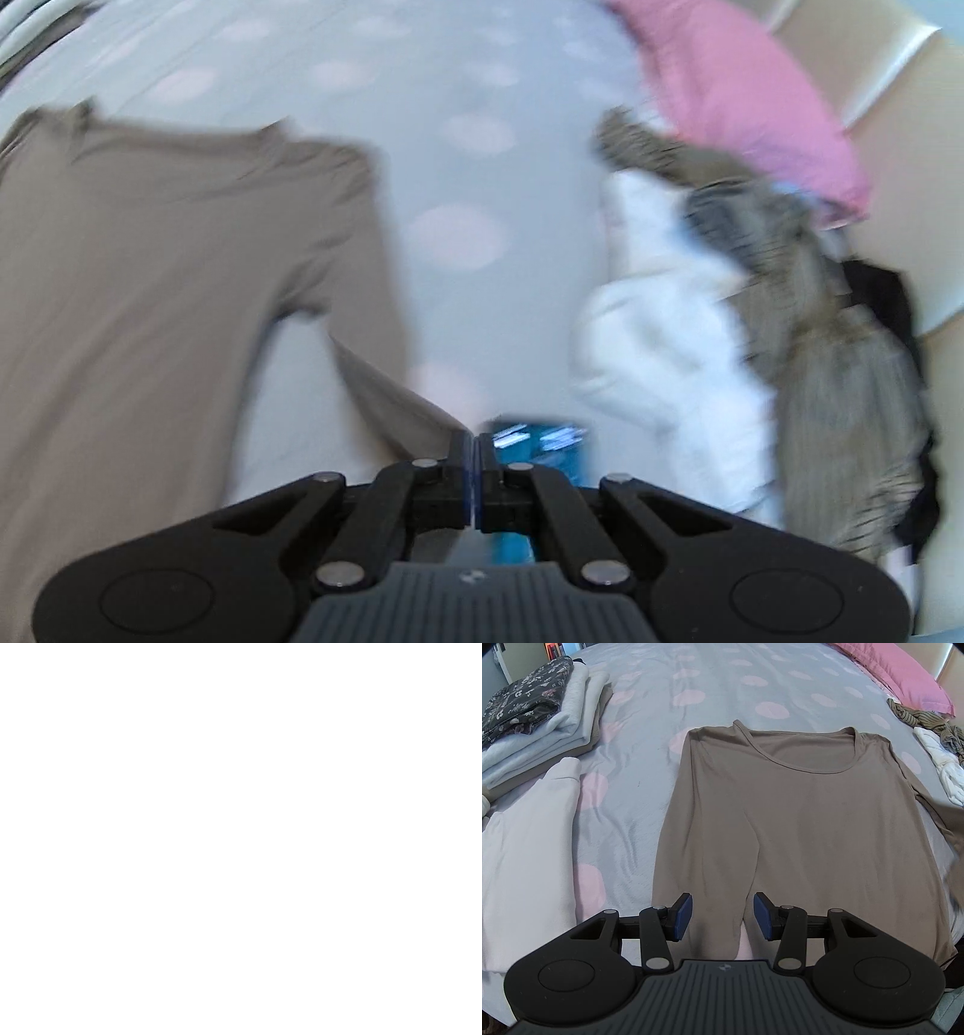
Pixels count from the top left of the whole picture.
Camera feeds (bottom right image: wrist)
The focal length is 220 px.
**Question:** Is the point at x=788, y=881 or is the point at x=803, y=747 the farther one from the camera?
**Answer:** the point at x=803, y=747

**Question:** Of the two, the point at x=827, y=671 and the tan shirt at pixel x=798, y=823, which one is farther back?
**Answer:** the point at x=827, y=671

**Question:** Say the depth of the point at x=725, y=900. Report lengths in cm.
**Answer:** 23.7 centimeters

